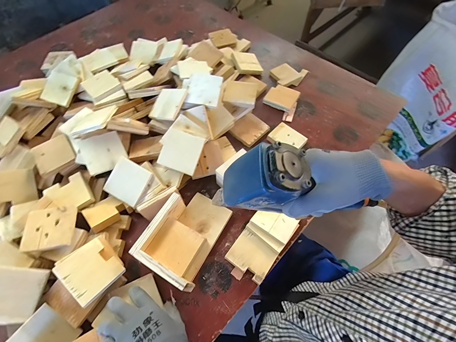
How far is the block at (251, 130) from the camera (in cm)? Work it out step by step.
Edge pixels: (237, 120), (260, 138)
Actual size ~ 8.7 cm
Size in pixels = sqrt((260 - 237)**2 + (138 - 120)**2) = 29 px
Focal length ~ 230 px
Depth = focal length * actual size / size in pixels = 230 * 8.7 / 29 = 69.0 cm
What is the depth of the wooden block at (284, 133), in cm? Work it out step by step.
Edge pixels: (272, 129), (301, 148)
Actual size ~ 9.8 cm
Size in pixels = sqrt((301 - 272)**2 + (148 - 129)**2) = 35 px
Depth = focal length * actual size / size in pixels = 230 * 9.8 / 35 = 64.4 cm
